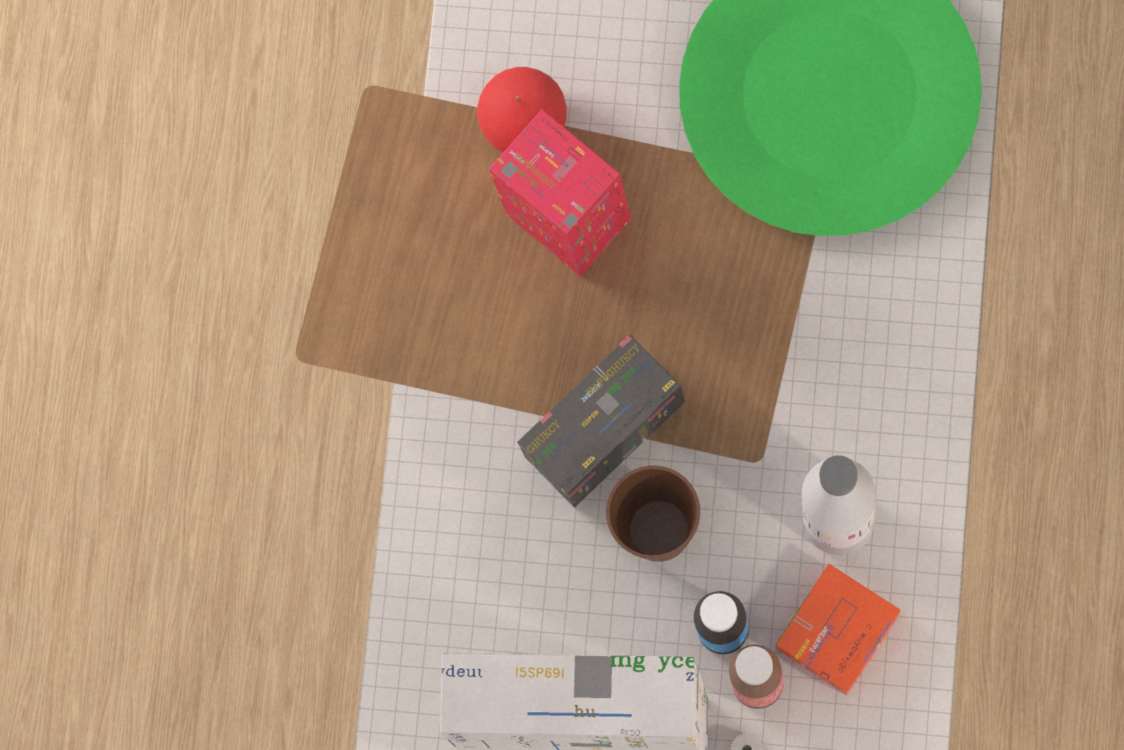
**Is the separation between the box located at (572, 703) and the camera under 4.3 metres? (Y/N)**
Y

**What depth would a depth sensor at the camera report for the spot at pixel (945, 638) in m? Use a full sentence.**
From the viewpoint of this photo, the spot at pixel (945, 638) is 3.01 metres away.

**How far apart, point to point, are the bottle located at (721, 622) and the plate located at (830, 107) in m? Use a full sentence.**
Measured in 3D, the distance from the bottle located at (721, 622) to the plate located at (830, 107) is 0.49 metres.

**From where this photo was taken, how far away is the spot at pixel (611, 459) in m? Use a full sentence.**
Measured from the camera, the spot at pixel (611, 459) is 3.01 metres away.

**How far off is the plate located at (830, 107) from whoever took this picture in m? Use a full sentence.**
The estimated depth of the plate located at (830, 107) from the camera is 3.10 metres.

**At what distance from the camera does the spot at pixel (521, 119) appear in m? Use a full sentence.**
The image puts the spot at pixel (521, 119) at a depth of 3.05 metres.

